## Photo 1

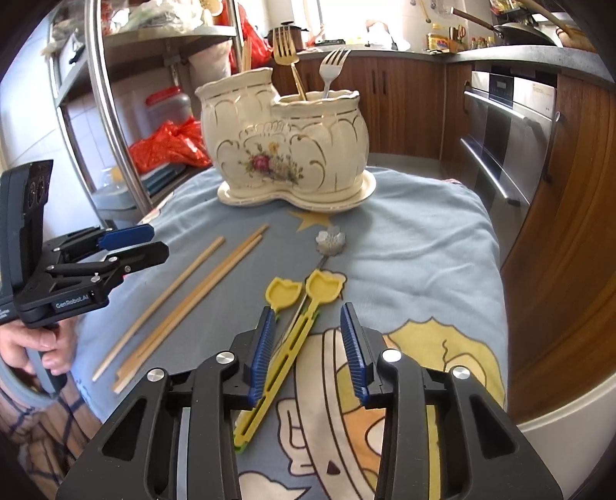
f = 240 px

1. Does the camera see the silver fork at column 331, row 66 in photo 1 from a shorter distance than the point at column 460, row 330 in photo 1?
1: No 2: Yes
1
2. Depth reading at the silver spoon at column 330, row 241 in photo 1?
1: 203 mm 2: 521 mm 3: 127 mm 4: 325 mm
1
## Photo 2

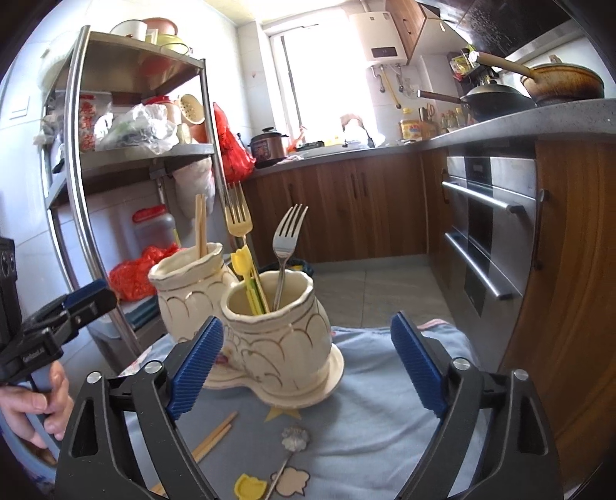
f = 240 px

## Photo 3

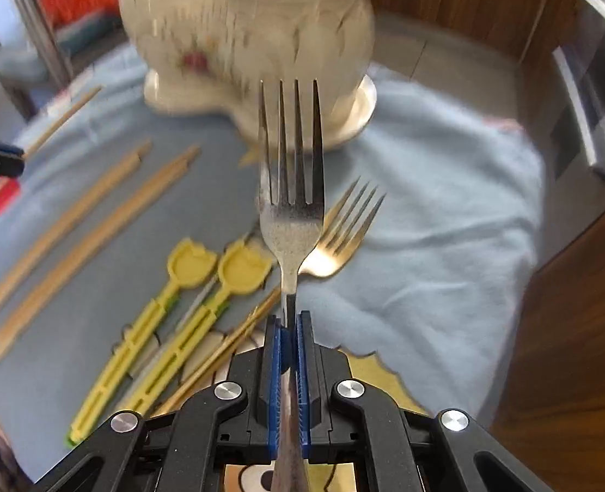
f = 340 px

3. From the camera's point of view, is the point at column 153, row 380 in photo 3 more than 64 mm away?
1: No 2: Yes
2
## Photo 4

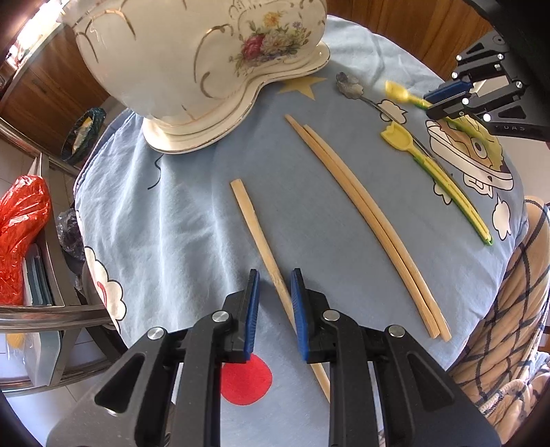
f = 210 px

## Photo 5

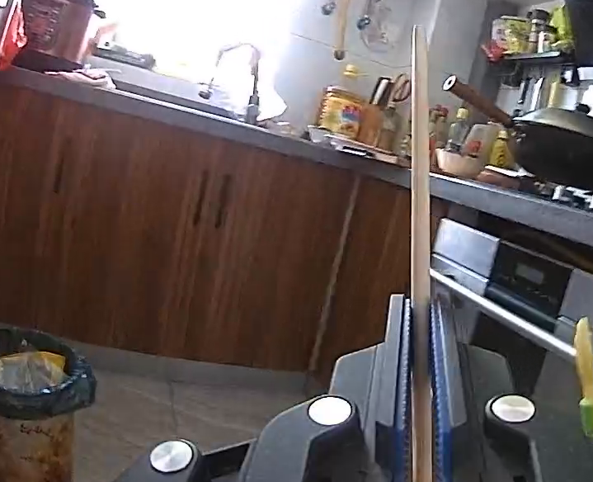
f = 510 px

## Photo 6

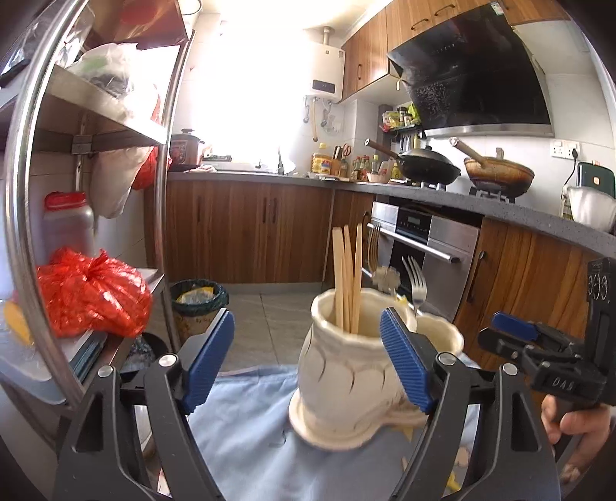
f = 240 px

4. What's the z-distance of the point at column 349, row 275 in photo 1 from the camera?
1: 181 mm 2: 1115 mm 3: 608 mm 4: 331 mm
1
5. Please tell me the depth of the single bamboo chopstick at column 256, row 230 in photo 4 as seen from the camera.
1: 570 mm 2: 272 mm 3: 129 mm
3
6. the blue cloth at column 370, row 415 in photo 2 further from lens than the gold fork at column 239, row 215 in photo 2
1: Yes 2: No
2
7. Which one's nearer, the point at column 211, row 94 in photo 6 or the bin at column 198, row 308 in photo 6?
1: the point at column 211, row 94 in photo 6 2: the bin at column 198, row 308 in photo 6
2
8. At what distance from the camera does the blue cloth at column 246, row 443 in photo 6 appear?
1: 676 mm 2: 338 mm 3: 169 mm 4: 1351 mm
3
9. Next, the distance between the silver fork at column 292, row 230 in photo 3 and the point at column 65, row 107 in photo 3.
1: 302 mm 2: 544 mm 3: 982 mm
1
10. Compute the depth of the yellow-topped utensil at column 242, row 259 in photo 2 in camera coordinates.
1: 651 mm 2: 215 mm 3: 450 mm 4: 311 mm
2
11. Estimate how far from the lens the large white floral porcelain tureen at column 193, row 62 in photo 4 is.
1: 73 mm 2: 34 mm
1
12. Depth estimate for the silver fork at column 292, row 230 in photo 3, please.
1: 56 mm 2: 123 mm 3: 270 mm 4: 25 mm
2
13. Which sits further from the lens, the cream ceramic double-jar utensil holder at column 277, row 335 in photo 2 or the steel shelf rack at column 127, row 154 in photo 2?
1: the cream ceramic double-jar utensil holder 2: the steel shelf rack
2
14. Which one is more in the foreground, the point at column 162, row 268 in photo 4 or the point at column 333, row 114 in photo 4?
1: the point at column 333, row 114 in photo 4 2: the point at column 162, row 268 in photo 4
2
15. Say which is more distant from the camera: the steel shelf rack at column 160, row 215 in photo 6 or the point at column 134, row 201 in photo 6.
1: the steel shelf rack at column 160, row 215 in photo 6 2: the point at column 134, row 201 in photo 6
2
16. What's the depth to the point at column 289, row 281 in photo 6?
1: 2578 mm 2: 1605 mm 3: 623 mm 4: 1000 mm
2
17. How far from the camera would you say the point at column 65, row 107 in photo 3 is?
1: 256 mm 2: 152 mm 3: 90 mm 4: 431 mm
1
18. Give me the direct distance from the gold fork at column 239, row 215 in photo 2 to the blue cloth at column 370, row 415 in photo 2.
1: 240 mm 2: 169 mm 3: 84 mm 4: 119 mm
1
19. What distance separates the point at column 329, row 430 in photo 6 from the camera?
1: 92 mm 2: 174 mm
2
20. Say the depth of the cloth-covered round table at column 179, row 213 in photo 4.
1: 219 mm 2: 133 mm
2
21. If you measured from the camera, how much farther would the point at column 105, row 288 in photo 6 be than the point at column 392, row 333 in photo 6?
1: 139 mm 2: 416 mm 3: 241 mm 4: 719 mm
3
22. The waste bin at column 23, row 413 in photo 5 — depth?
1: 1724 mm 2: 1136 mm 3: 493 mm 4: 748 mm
4
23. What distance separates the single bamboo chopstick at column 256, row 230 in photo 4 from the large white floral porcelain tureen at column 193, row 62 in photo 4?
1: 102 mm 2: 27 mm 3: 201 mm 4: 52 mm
1
